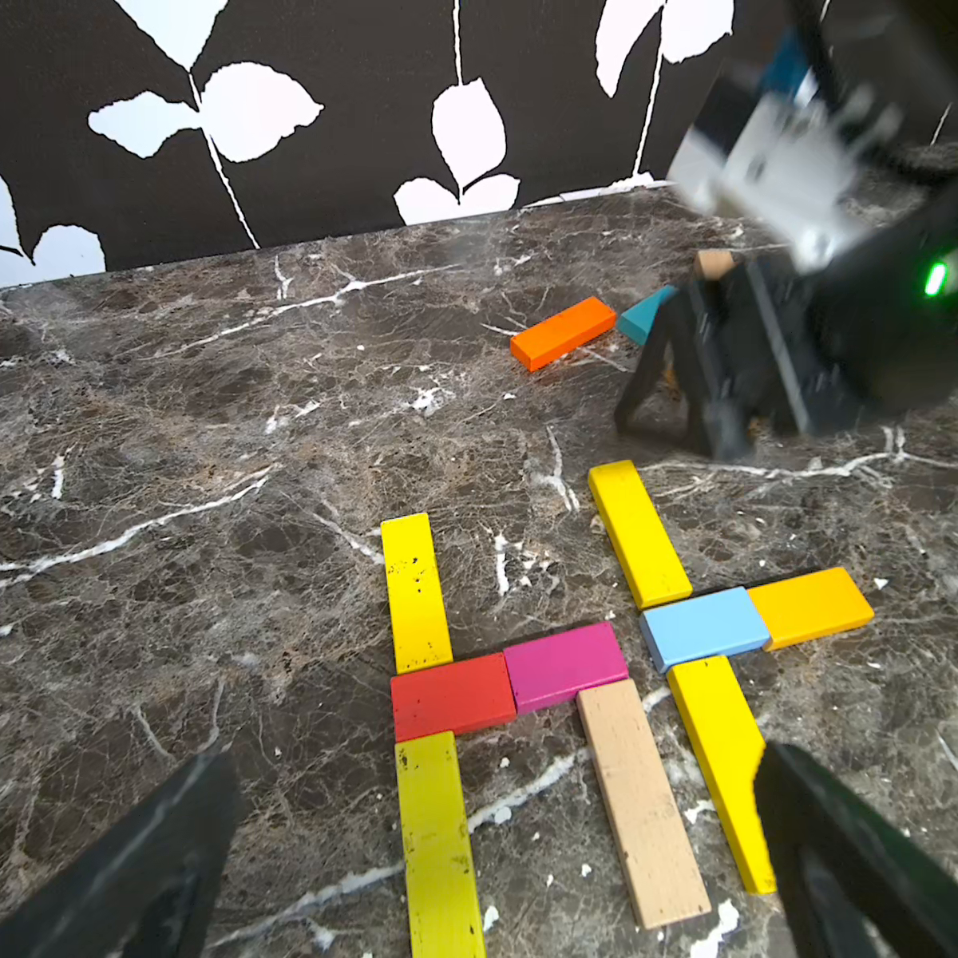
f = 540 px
To aim at the tan leg, where should the TCP go, across and up or down?
Right by 0.068 metres; down by 0.147 metres.
Are my fingertips within 0.3 metres of the pink bar at pixel column 564, row 665? Answer yes or no.
Yes.
How far forward is the red bar at pixel column 452, row 694, measured from the fingertips along where the gripper points?
Approximately 0.129 metres.
